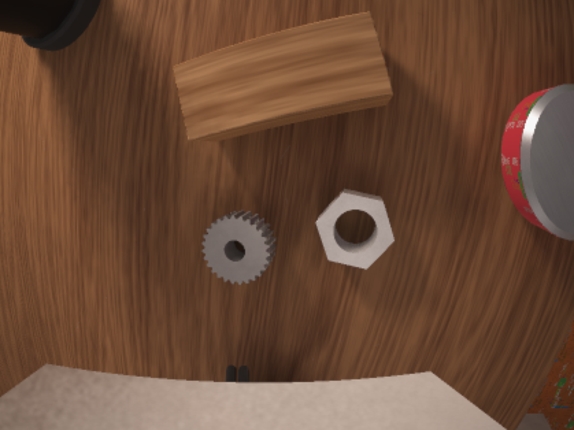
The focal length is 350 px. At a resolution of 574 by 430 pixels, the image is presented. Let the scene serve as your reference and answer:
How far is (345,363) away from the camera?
22.3 centimetres

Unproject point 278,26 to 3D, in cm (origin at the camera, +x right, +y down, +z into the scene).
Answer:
(-0.2, -11.5, 19.1)

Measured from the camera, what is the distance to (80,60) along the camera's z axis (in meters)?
0.220

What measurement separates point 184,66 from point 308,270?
14.1 centimetres

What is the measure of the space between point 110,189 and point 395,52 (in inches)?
8.50

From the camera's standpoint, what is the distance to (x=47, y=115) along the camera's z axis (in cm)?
23.5

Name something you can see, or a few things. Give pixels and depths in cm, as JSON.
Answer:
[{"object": "can", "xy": [565, 160], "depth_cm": 14.2}, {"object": "block", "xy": [284, 78], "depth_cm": 15.9}, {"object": "gear", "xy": [230, 255], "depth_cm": 21.0}, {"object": "nut", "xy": [350, 249], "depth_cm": 19.4}]

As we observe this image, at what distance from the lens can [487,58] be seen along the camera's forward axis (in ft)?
0.562

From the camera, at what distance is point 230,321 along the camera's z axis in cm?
23.4

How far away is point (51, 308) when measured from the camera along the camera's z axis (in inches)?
10.80

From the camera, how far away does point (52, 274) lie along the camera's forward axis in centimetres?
26.5

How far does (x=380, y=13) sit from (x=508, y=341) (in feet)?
0.745

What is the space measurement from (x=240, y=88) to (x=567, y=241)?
224 millimetres

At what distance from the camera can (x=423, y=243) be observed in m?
0.199

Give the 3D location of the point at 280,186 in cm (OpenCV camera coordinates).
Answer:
(-0.4, -1.7, 21.0)
